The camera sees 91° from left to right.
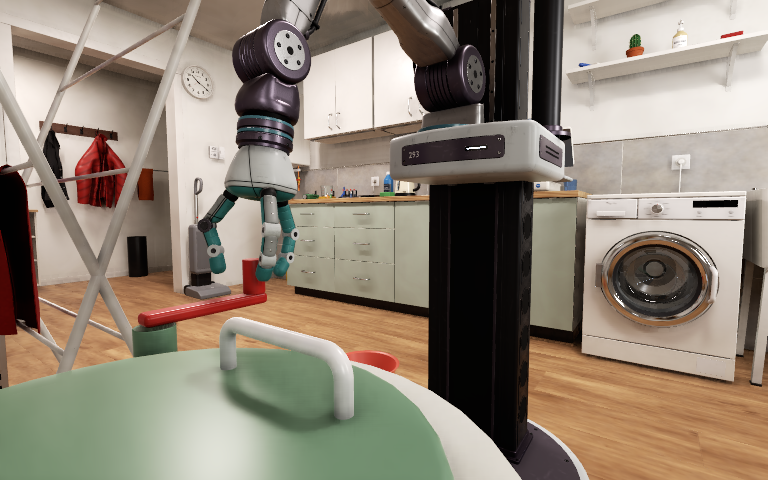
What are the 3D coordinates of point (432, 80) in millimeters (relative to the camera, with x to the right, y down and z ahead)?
(87, -285, 675)

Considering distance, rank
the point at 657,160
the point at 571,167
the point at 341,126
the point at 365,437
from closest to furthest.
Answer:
the point at 365,437 → the point at 657,160 → the point at 571,167 → the point at 341,126

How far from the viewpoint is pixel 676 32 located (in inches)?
85.89

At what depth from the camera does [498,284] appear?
0.790m

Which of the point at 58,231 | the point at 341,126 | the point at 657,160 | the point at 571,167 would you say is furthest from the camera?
the point at 58,231

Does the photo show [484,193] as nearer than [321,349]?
No

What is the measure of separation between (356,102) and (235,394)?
319.2cm

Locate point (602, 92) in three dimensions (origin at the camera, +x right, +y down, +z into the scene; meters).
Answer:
(1.397, -0.943, 2.411)

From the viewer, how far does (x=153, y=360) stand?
0.257 metres

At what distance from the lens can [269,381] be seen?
0.225 m

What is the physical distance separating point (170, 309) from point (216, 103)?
4.007 meters

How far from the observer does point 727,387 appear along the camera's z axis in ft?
5.381

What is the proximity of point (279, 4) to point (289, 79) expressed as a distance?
8.1 centimetres

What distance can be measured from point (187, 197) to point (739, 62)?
4.112 meters

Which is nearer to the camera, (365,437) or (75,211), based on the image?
(365,437)

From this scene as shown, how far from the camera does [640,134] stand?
2.309 metres

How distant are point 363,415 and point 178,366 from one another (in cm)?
13.8

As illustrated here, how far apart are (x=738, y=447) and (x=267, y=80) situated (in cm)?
173.4

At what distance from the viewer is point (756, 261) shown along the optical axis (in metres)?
1.698

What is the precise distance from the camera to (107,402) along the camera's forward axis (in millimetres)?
200

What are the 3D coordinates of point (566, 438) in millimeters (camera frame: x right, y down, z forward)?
(616, 670, 1274)

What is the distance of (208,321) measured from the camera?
2.660m

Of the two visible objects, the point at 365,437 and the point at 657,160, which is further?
the point at 657,160
